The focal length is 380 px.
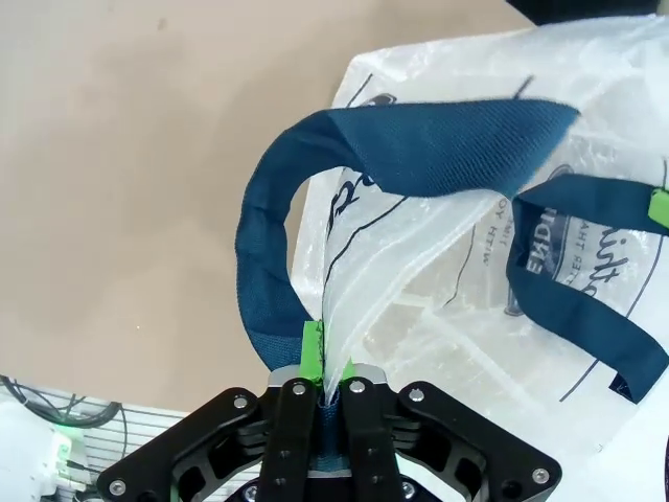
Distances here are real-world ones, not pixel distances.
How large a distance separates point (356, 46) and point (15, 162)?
34.6 cm

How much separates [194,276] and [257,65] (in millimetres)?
210

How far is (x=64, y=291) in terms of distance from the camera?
312 millimetres

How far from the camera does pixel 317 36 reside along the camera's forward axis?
0.313 m

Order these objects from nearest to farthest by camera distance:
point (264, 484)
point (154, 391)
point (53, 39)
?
point (264, 484) < point (53, 39) < point (154, 391)

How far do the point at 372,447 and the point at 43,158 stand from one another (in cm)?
35.5

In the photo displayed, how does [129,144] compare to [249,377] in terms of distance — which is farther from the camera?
[249,377]

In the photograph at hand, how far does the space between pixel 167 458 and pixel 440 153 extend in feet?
0.394

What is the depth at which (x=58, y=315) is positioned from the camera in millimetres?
317

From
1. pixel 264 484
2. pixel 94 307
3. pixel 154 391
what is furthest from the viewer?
pixel 154 391

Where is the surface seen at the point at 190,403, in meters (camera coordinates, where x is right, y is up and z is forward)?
(-0.172, -0.176, 0.409)

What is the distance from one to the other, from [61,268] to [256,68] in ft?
0.878

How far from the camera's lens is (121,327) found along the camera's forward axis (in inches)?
13.69

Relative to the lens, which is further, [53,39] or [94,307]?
[94,307]

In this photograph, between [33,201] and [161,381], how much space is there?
23.9cm

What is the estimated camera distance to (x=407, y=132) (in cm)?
12.1

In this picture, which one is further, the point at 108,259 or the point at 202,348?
the point at 202,348

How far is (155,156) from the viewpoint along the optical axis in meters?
0.305

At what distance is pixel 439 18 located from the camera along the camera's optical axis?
1.125 feet

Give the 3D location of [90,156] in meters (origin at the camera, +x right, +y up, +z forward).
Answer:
(-0.218, 0.089, 0.282)

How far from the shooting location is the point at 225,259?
0.363 meters

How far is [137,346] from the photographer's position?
0.361 m

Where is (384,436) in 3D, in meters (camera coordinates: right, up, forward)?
(0.012, -0.045, 0.086)
